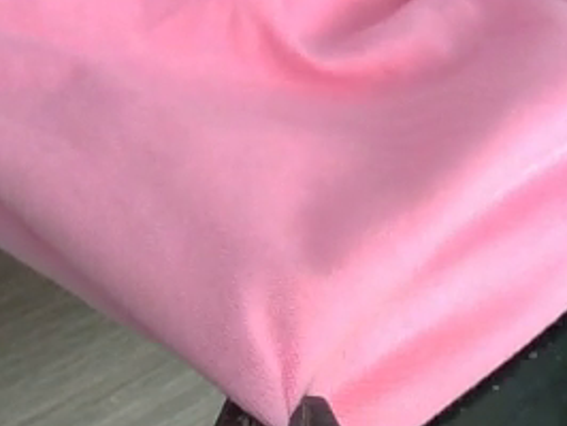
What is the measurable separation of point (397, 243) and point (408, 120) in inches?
1.87

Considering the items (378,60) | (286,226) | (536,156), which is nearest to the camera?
(286,226)

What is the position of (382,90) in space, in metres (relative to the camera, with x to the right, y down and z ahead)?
(0.026, -0.031, 0.220)

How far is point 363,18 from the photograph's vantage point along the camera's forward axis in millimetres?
276

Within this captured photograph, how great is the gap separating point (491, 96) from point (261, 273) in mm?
84

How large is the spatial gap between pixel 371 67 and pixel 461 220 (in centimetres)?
6.8

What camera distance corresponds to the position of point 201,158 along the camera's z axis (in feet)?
0.57

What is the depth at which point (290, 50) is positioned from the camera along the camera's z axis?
23.4 centimetres

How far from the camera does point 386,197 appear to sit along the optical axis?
17.2 cm

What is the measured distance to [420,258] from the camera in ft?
0.55

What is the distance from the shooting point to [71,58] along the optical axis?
0.20m

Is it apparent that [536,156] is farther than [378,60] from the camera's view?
No

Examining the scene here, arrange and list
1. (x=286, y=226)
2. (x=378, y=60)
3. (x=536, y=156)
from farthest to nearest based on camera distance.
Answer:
1. (x=378, y=60)
2. (x=536, y=156)
3. (x=286, y=226)

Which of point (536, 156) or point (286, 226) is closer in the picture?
point (286, 226)

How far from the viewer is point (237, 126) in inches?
7.44

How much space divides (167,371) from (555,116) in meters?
0.14

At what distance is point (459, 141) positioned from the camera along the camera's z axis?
187mm

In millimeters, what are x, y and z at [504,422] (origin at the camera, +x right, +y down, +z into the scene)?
(97, 92, 358)

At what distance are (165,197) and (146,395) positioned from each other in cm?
11.5

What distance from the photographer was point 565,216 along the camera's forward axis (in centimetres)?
19.5

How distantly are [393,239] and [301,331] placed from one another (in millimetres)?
31

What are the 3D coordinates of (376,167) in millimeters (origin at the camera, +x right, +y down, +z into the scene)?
(20, -10, 182)
